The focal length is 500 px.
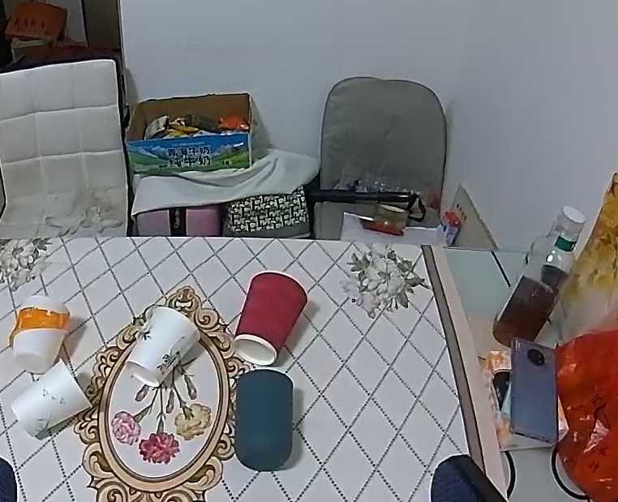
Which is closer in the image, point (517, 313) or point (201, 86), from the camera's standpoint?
point (517, 313)

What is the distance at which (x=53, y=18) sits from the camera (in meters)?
3.401

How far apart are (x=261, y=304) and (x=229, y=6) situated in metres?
1.004

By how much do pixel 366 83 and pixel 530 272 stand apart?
36.79 inches

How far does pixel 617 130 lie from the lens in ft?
2.400

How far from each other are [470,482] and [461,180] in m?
1.473

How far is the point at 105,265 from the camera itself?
795 millimetres

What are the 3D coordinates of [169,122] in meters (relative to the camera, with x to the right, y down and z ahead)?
(-0.417, -0.405, 1.466)

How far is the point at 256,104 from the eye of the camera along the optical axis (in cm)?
150.1

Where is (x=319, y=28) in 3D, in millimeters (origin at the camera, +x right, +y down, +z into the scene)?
(49, -649, 1363)

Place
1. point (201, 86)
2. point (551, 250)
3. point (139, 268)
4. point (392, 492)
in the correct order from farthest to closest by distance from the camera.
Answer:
point (201, 86) → point (139, 268) → point (551, 250) → point (392, 492)

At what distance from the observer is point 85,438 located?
550 mm

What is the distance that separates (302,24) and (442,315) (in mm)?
962

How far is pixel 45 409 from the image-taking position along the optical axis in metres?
0.519

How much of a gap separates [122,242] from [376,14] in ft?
3.264

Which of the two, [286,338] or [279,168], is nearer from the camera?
[286,338]

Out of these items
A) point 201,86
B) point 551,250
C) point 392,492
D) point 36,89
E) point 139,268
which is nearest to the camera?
point 392,492

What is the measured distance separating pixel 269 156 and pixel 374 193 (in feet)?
1.102

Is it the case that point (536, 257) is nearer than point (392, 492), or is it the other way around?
point (392, 492)

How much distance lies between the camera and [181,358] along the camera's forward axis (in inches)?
26.32

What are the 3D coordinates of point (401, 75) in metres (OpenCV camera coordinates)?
(0.295, -0.540, 1.465)

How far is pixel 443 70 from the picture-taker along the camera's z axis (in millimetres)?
1453

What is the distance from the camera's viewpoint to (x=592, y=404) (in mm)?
595
